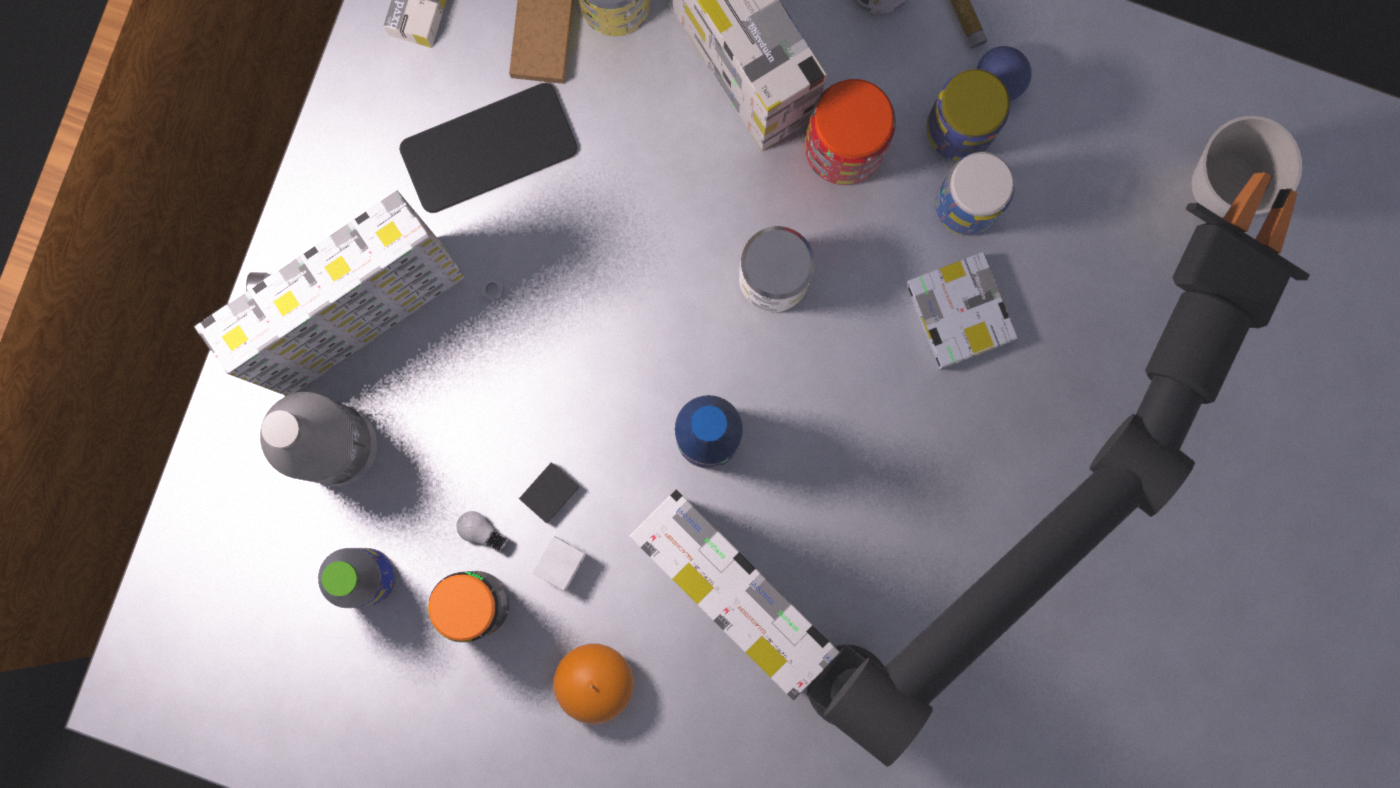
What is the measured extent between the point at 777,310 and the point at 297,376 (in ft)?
1.46

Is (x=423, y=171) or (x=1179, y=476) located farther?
(x=423, y=171)

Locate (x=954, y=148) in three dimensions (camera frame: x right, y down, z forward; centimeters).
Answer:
(23.4, -22.6, 218.0)

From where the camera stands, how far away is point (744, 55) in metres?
2.04

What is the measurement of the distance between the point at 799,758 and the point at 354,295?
613 millimetres

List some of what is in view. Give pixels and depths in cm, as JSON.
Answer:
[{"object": "ball", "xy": [1008, 68], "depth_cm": 219.5}, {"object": "bulb", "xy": [479, 531], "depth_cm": 219.3}]

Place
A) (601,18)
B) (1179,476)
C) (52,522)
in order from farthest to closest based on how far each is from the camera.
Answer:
1. (52,522)
2. (601,18)
3. (1179,476)

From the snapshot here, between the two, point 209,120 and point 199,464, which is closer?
point 199,464

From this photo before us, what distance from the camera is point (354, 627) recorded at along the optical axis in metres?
2.21

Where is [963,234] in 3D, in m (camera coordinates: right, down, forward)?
(0.247, -0.150, 2.226)

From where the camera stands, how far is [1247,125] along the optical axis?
215.0 centimetres

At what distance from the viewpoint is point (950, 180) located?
2.13 metres

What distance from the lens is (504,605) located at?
215.5 cm

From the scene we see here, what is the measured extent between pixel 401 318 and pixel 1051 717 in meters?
0.71

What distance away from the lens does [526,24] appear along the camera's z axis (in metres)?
2.23

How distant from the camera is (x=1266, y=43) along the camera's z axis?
308.0cm

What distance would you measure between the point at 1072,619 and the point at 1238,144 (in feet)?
1.54

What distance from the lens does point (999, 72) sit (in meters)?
2.20
